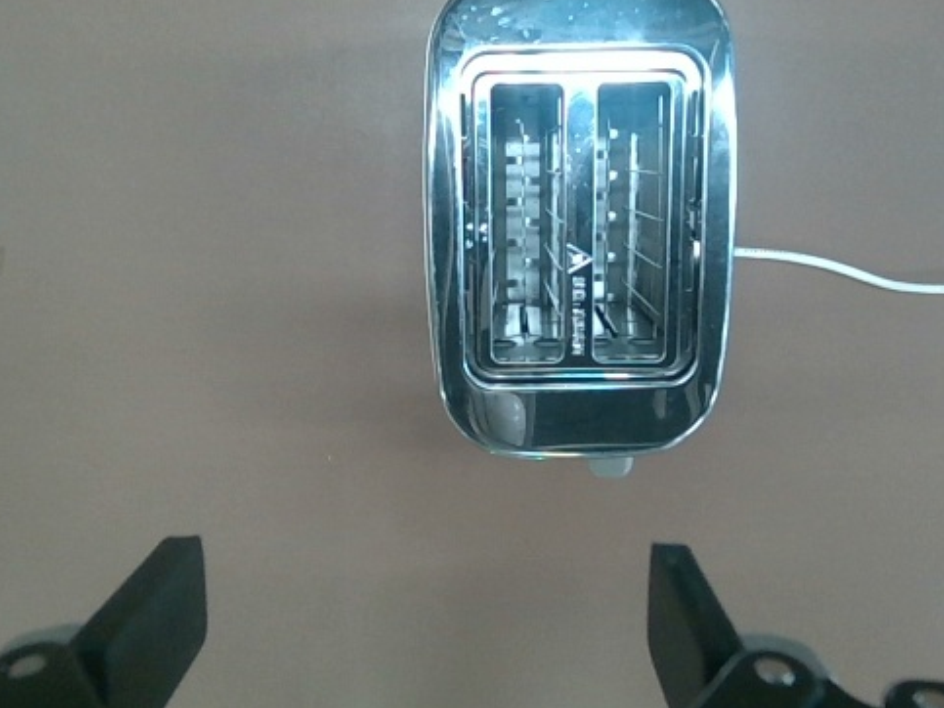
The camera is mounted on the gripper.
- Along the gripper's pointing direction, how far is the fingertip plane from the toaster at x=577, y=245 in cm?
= 22.3
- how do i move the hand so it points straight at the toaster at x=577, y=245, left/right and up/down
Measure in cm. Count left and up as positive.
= -6.0, 5.4
